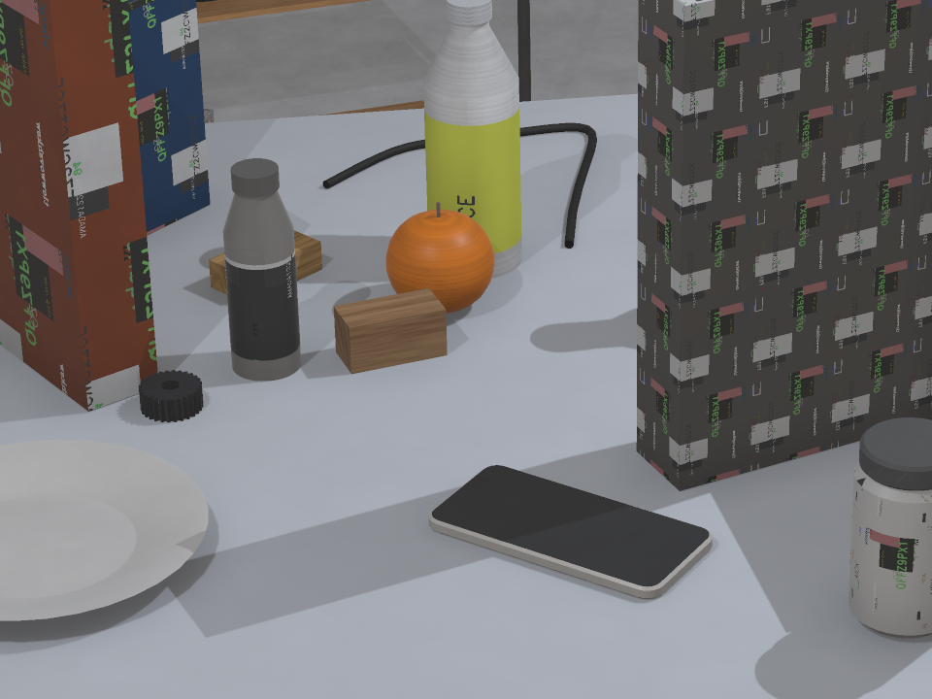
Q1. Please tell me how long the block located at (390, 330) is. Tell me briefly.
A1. close to 0.07m

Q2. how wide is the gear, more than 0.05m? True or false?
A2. false

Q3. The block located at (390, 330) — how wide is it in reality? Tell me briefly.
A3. roughly 0.04m

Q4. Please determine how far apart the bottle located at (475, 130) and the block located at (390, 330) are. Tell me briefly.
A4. About 0.16m.

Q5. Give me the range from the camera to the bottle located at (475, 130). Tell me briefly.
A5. Close to 2.04m.

